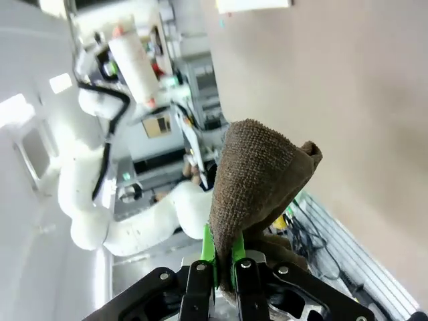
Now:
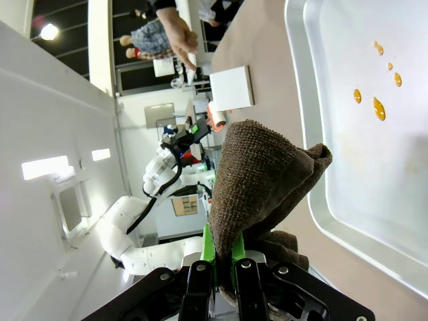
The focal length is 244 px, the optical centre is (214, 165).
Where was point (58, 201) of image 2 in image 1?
[22, 149]
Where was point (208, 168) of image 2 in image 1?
[180, 83]
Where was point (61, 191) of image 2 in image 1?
[23, 137]
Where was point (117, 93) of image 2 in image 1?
[71, 14]
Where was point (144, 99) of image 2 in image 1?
[102, 16]
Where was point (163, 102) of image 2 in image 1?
[122, 16]
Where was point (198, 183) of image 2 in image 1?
[171, 102]
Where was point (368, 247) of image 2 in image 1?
out of view
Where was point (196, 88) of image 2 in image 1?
out of view
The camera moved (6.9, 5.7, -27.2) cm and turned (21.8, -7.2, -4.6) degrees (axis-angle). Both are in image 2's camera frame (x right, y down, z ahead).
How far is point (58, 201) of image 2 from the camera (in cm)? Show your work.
In image 1: (22, 149)
Lens distortion: too large to triangulate
Depth ~ 244.5 cm
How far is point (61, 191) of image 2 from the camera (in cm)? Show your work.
In image 1: (23, 137)
Lens distortion: too large to triangulate
Depth ~ 256.9 cm
